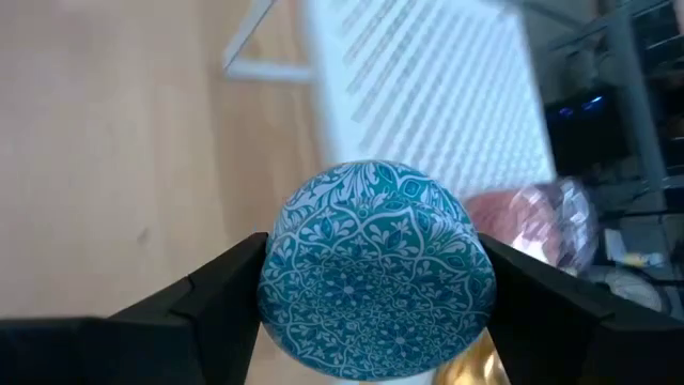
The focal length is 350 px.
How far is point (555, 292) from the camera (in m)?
0.07
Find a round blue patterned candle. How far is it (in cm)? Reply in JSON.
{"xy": [376, 268], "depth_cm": 7.9}
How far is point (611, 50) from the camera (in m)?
2.50
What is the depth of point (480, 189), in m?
0.23
